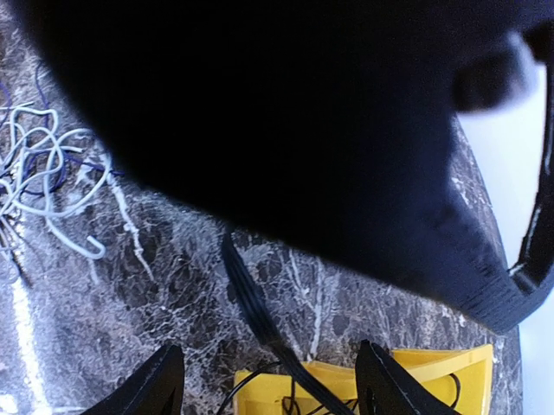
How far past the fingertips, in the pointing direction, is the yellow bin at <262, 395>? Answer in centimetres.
1.5 centimetres.
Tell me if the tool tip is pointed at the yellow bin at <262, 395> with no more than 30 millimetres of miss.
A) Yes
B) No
B) No
